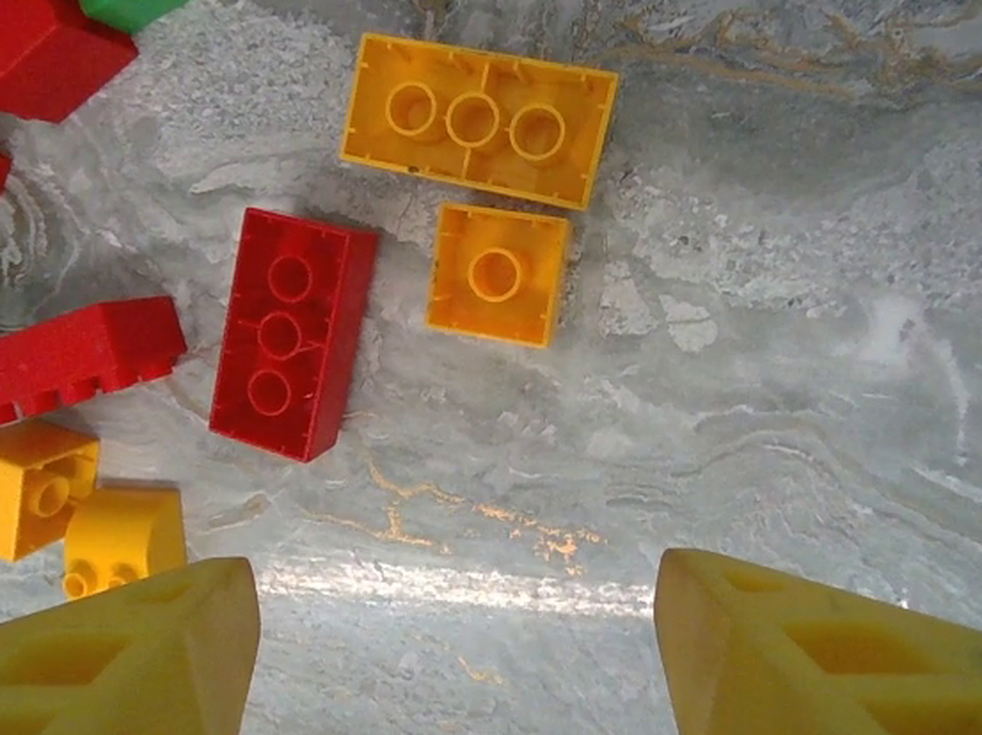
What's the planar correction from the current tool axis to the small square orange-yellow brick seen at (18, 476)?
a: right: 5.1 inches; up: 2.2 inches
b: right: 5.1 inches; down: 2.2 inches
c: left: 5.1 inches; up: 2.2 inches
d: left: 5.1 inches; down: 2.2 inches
d: left: 5.1 inches; down: 2.2 inches
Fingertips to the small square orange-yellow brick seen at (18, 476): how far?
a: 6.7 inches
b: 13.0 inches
a: 6.7 inches
